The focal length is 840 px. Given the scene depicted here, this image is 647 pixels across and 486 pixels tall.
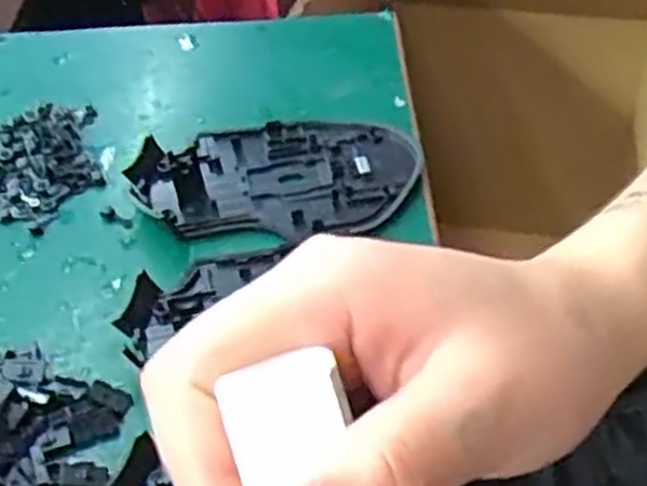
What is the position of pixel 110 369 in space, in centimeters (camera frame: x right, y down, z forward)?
(-7.1, 4.2, 28.1)

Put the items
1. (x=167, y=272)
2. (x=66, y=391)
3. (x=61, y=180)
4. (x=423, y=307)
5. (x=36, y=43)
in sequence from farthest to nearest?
(x=36, y=43) → (x=61, y=180) → (x=167, y=272) → (x=66, y=391) → (x=423, y=307)

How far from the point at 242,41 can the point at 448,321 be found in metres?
0.291

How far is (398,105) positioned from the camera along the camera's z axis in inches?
15.19

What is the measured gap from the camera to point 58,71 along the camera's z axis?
0.422 metres

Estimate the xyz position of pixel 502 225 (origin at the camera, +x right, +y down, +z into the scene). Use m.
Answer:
(0.311, -0.031, 1.450)

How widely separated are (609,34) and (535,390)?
1269 mm

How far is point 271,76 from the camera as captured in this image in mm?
410

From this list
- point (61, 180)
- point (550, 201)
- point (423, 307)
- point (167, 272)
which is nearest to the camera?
point (423, 307)

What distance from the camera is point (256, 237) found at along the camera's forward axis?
1.065ft

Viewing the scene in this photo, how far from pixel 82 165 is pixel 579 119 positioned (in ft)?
3.892

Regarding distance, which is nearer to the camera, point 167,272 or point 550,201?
point 167,272

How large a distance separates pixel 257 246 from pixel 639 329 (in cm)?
15.2

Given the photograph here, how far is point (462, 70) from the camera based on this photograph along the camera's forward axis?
1.248m

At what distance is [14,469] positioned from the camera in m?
0.243

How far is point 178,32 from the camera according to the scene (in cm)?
44.3

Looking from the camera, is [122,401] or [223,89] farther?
[223,89]

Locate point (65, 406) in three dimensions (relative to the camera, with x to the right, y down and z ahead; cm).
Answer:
(-8.0, 5.1, 26.3)

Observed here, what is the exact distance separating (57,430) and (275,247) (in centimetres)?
10.3

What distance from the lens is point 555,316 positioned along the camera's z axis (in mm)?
192

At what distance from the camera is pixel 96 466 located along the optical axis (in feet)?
0.840

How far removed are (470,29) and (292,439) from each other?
3.659ft

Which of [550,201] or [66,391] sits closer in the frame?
[66,391]
